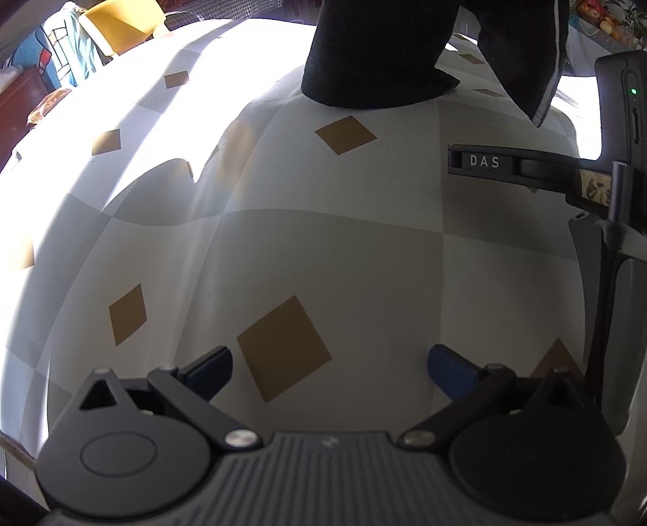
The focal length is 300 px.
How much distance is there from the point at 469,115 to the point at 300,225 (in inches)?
8.52

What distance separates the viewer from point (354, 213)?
0.655ft

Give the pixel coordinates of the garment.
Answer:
(379, 53)

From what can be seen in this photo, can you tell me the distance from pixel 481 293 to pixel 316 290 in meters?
0.100

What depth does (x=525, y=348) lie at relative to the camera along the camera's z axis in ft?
0.484

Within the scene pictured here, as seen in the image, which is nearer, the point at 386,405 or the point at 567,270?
the point at 386,405

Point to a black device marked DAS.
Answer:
(485,162)

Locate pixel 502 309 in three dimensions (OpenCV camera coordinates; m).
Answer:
(0.104, 0.018, 0.161)

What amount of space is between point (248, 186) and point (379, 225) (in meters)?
0.112

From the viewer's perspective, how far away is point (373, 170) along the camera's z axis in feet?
0.719

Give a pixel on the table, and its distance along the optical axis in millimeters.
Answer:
[323,251], 186 millimeters

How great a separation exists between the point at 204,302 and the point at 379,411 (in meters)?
0.132

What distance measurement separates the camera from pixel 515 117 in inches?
10.14

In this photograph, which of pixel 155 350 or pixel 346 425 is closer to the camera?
pixel 346 425

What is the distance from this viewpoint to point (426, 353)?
0.498 feet

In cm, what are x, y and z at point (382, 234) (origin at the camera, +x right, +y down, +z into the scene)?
(3.4, -2.9, 19.0)

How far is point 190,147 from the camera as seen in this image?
0.319 m

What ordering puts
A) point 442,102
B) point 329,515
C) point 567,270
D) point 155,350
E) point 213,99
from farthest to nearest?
point 213,99 > point 442,102 > point 155,350 > point 567,270 > point 329,515

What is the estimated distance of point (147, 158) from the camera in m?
0.306

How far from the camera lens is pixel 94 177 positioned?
268mm
